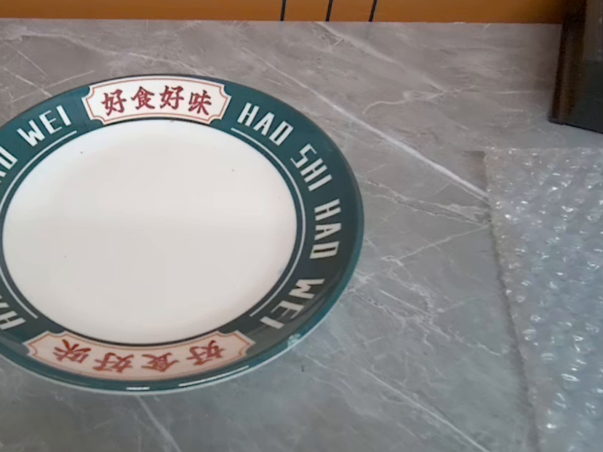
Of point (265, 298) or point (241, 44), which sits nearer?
point (265, 298)

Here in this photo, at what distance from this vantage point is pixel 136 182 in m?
0.250

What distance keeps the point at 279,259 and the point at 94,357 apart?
0.309 feet

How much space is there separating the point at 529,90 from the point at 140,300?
29.5 centimetres

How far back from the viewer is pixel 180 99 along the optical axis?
29.0cm

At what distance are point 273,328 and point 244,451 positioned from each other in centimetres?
4.4

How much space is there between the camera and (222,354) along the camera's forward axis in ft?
0.588

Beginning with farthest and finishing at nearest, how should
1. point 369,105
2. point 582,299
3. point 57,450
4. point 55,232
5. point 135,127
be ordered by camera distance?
point 369,105, point 135,127, point 582,299, point 55,232, point 57,450

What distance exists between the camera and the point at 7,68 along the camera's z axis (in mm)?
323

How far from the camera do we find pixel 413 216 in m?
0.277

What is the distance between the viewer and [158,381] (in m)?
0.161

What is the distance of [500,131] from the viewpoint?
33.8 centimetres

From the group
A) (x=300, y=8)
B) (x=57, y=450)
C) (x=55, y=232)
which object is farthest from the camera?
(x=300, y=8)

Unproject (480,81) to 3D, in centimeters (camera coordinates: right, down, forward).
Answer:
(11.3, -9.1, 37.8)

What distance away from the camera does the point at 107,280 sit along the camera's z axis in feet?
0.673

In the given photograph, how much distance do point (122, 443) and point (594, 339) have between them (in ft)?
0.646

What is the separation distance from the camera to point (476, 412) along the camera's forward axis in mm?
206

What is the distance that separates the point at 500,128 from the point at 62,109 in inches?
10.38

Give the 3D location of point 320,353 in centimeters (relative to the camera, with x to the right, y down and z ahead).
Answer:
(0.5, 5.0, 21.1)

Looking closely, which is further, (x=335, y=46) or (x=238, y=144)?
(x=335, y=46)

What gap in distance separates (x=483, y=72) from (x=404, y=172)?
0.428ft

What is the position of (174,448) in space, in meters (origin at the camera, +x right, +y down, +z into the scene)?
(-0.047, 0.077, 0.171)

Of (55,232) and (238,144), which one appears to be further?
(238,144)
